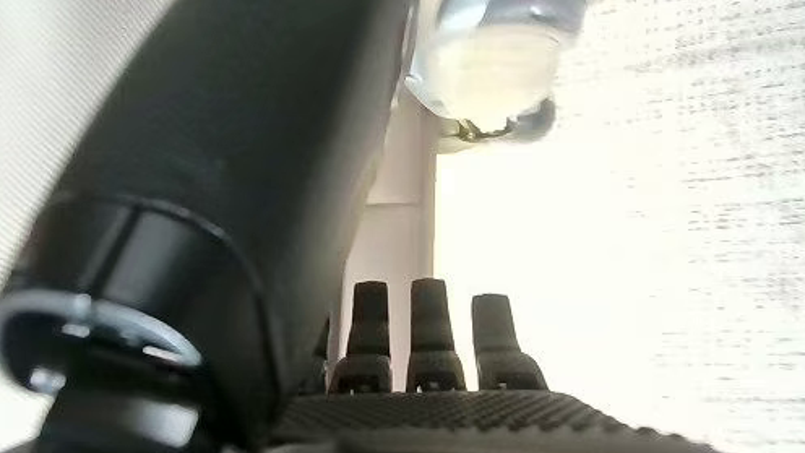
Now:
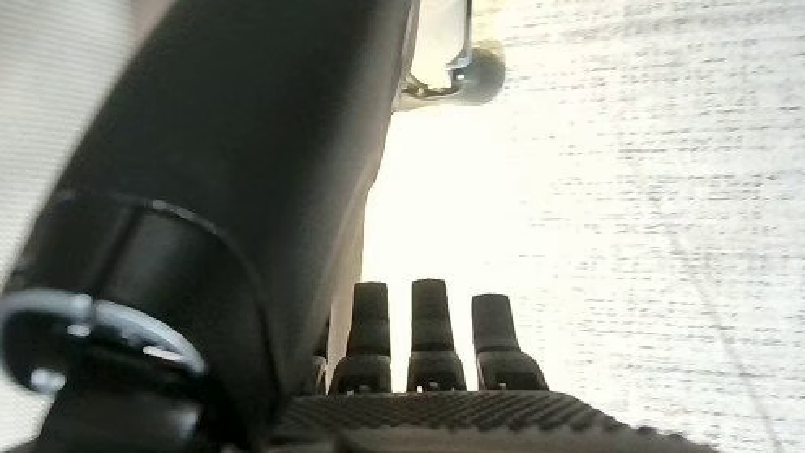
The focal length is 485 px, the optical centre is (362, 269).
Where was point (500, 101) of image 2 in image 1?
[551, 139]
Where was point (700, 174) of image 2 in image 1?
[768, 199]
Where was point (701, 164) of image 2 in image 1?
[769, 190]
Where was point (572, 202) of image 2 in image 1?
[635, 234]
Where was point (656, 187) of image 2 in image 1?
[723, 215]
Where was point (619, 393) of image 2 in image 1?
[699, 425]
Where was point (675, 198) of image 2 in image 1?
[745, 225]
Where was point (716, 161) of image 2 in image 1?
[784, 185]
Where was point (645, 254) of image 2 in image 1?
[715, 282]
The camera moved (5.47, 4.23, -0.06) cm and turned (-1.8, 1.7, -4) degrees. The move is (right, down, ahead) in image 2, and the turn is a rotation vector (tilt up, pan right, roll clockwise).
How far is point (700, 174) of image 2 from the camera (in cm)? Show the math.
Match in image 1: (768, 199)
Lens distortion: small
Without the rotation = (768, 199) rotated by (1.8, -1.7, 4) degrees = (750, 213)
Disparity in x = 750 - 700 = 50 px
Pixels from centre = 750 - 362 = 388 px
Depth = (focal length * move right - pixels from centre * move ahead) / disparity = (485 * 5.47 - 388 * (-0.06)) / 50 = (2652.95 - (-23.28)) / 50 = 2676.23 / 50 = 53.5 cm
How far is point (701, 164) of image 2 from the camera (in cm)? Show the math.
Match in image 1: (769, 190)
Lens distortion: small
Without the rotation = (769, 190) rotated by (1.8, -1.7, 4) degrees = (752, 204)
Disparity in x = 752 - 701 = 51 px
Pixels from centre = 752 - 362 = 390 px
Depth = (focal length * move right - pixels from centre * move ahead) / disparity = (485 * 5.47 - 390 * (-0.06)) / 51 = (2652.95 - (-23.4)) / 51 = 2676.35 / 51 = 52.5 cm
